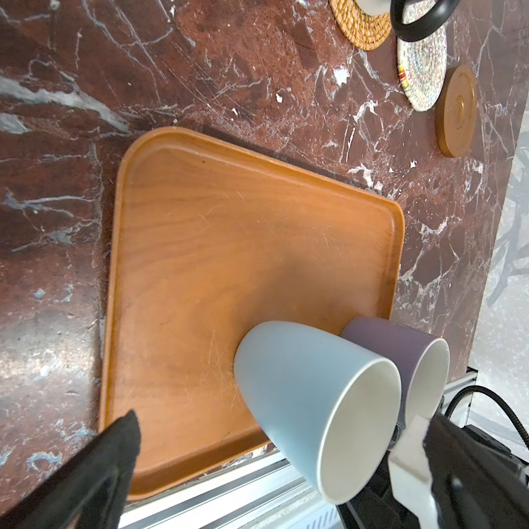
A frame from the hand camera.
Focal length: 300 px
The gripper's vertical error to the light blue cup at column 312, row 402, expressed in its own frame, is 4.9 centimeters down.
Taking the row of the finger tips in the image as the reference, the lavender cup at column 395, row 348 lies above it.
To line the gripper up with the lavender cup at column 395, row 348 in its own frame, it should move 10.8 centimeters to the right and 10.2 centimeters down.
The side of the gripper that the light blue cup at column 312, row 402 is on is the right.
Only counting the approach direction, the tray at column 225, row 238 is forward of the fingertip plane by 14.0 centimeters.
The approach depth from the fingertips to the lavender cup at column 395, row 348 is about 15.1 centimeters.
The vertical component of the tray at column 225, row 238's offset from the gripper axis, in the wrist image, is 0.6 centimeters up.
